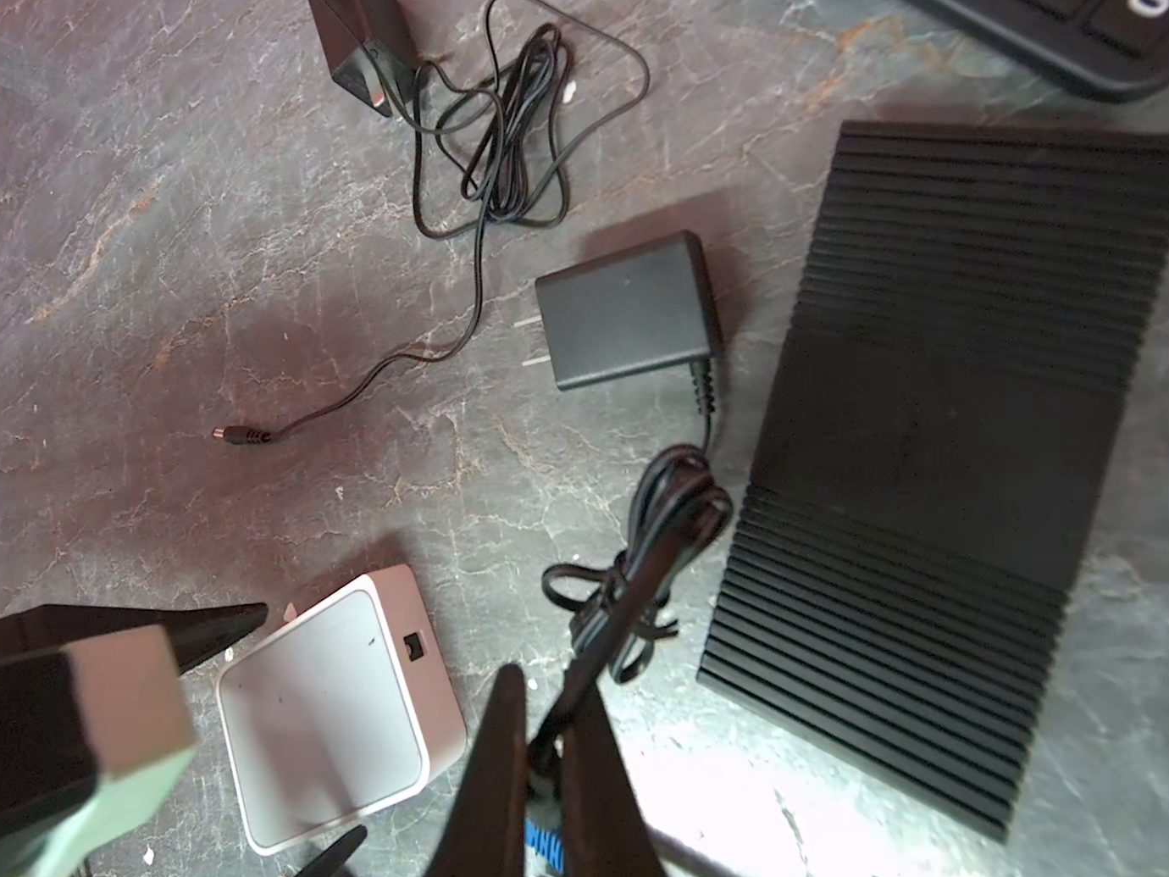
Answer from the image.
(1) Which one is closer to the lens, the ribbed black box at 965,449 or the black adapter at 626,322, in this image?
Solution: the ribbed black box
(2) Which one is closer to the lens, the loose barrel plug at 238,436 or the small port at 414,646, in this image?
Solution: the small port
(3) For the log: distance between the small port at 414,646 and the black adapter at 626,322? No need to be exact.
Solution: roughly 14 cm
